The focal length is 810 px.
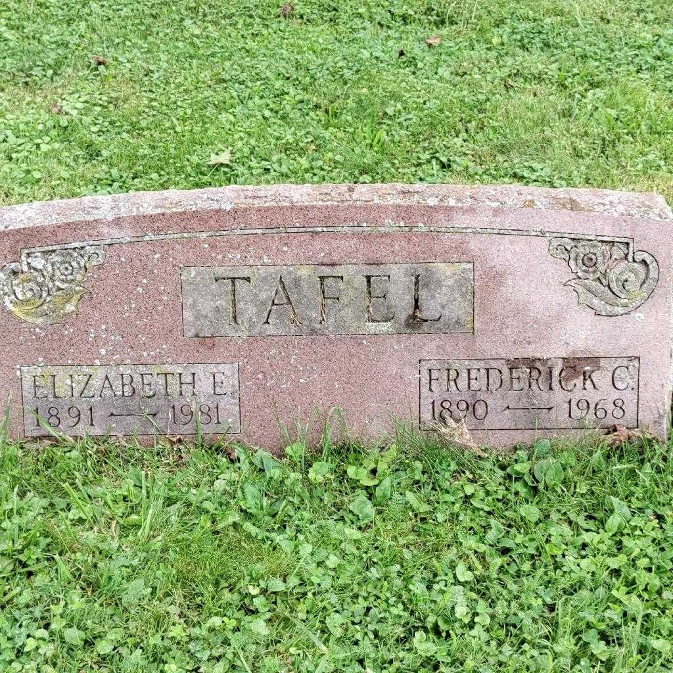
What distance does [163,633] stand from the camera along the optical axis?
2672 millimetres

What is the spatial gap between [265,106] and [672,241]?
10.2 feet

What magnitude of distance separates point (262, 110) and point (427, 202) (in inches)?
99.6

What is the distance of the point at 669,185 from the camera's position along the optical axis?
4.80 meters

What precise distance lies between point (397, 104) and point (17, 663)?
13.5 feet

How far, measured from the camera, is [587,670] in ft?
8.34

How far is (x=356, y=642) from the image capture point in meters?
2.67

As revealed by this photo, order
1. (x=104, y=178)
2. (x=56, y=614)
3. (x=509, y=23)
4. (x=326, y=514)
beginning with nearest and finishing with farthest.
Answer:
1. (x=56, y=614)
2. (x=326, y=514)
3. (x=104, y=178)
4. (x=509, y=23)

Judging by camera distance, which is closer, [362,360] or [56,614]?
[56,614]

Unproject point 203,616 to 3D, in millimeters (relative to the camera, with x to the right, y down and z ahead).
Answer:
(-446, 940, 2725)

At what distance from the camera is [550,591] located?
2.81m

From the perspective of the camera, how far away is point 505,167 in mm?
4988

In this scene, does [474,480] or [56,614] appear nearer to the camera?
[56,614]

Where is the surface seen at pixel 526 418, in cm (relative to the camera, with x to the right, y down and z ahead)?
(83, 36, 353)

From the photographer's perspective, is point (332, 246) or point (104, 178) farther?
point (104, 178)

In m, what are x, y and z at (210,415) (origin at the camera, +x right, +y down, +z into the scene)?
(-0.55, 0.34, 3.53)

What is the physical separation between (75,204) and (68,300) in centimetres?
40

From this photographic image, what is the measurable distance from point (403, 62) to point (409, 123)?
0.85 m

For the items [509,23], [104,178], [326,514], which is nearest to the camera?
[326,514]

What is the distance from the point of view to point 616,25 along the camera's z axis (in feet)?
20.9

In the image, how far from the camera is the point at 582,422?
139 inches

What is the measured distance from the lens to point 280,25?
6320 mm

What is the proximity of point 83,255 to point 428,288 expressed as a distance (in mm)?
1426
